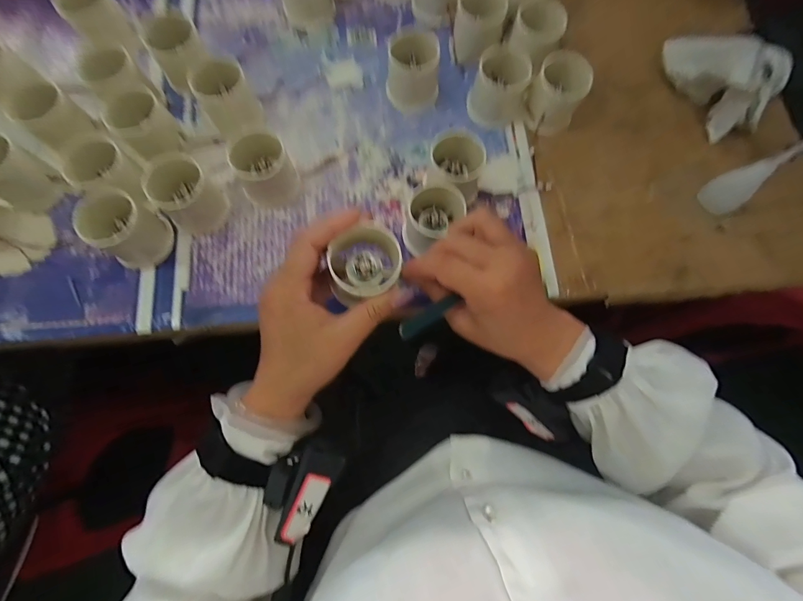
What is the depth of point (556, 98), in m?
0.351
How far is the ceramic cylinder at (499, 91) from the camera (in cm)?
38.1
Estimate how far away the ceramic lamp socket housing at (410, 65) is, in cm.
37.9
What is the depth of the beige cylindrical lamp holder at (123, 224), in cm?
33.4
